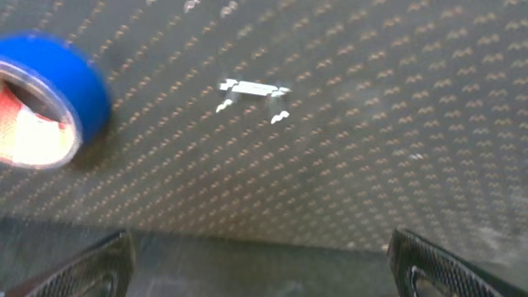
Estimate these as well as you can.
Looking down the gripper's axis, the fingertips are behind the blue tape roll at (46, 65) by 11.2 cm.
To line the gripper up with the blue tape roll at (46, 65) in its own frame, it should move 14.9 cm left and 3.9 cm up.
